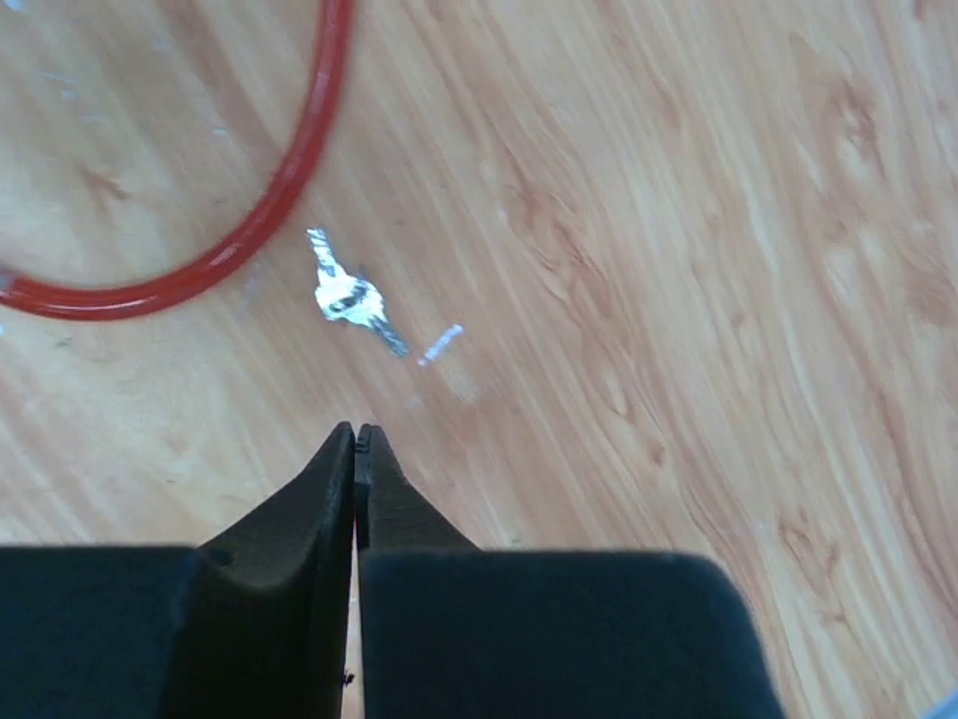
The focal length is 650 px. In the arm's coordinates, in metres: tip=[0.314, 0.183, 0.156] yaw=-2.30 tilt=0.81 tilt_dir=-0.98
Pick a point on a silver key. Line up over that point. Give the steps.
Silver key: pixel (351, 298)
Going straight down, the gripper lands at: (291, 373)
Error right in the picture ≈ 0.025 m
Error up in the picture ≈ 0.033 m
Picture right, in the arm's axes = (cos(yaw), sin(yaw)) = (cos(-2.30), sin(-2.30)) = (-0.666, -0.746)
Picture up, in the arm's axes = (-sin(yaw), cos(yaw)) = (0.746, -0.666)
Move = error right × picture right + error up × picture up = 0.025 × (-0.666, -0.746) + 0.033 × (0.746, -0.666) = (0.008, -0.041) m
Goal = tip + move = (0.314, 0.183) + (0.008, -0.041) = (0.322, 0.142) m
Distance to move = √(0.008² + (-0.041)²) = 0.042 m
Lined up already (within 0.02 m)? 0.042 ≥ 0.02, so no
